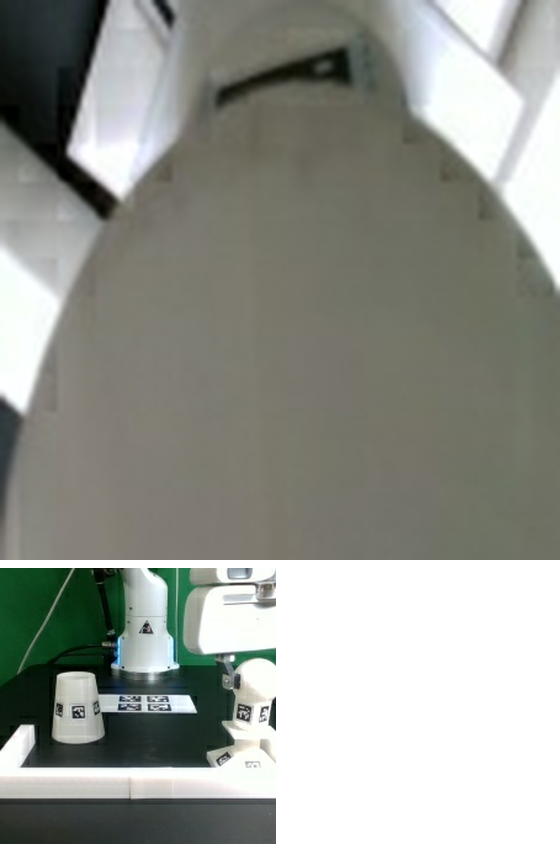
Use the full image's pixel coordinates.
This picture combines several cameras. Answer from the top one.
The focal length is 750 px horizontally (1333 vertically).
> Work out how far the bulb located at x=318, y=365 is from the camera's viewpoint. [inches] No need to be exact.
3 inches
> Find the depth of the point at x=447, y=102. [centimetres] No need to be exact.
13 centimetres
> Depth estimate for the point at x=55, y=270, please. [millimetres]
178 millimetres
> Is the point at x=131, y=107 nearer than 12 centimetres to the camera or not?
no
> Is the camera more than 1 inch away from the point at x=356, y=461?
yes
